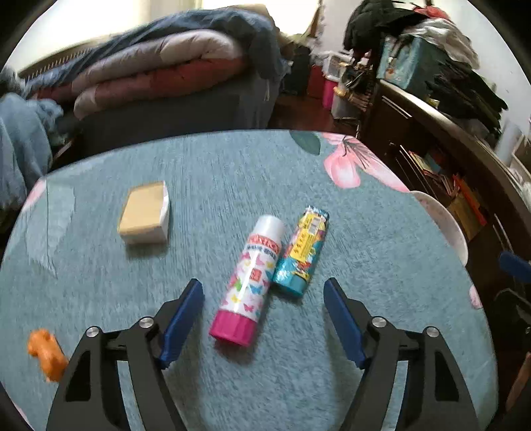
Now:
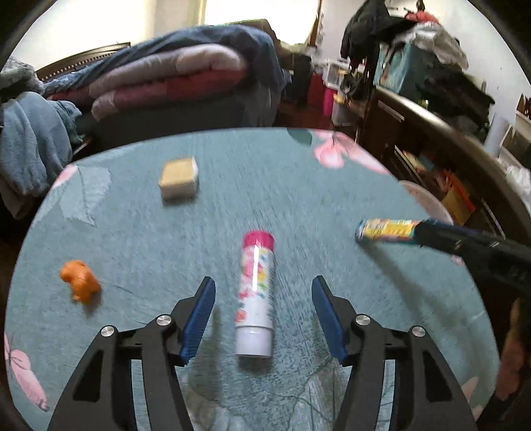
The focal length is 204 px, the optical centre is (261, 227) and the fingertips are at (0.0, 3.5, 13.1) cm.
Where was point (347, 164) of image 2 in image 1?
[365, 181]
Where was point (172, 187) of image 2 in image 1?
[134, 234]
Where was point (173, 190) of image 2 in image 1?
[136, 238]
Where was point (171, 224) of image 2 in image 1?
[136, 288]
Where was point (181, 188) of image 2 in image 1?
[145, 236]
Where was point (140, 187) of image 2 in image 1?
[102, 223]
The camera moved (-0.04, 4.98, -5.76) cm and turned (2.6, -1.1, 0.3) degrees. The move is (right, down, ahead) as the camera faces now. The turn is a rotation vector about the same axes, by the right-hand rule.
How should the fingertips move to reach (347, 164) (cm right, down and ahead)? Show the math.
Match in image 1: (365, 181)
Lens distortion: too large to triangulate
Depth by eye ≈ 28.0 cm
Right of the camera ≈ 13.1 cm
Down from the camera ≈ -9.7 cm
Offset = (right, down, depth) − fingertips = (13.1, -9.7, 28.0) − (0.0, 3.5, 13.1) = (13.1, -13.2, 14.9) cm
If I closed now, would that point be between the fingertips? no
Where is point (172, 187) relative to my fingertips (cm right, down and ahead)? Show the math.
Match in image 1: (134, 234)
Lens distortion: too large to triangulate
Depth by eye ≈ 18.3 cm
Right of the camera ≈ -8.7 cm
Down from the camera ≈ -3.9 cm
Offset = (right, down, depth) − fingertips = (-8.7, -3.9, 18.3) − (0.0, 3.5, 13.1) = (-8.7, -7.4, 5.2) cm
If I closed now, would that point be between the fingertips? no
